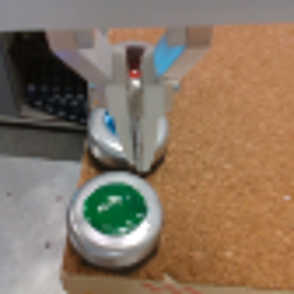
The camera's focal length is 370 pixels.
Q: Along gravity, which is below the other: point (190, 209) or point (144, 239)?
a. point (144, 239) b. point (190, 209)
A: b
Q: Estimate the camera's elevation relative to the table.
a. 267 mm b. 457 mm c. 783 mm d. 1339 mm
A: a
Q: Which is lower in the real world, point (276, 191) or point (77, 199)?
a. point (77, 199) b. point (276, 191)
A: b
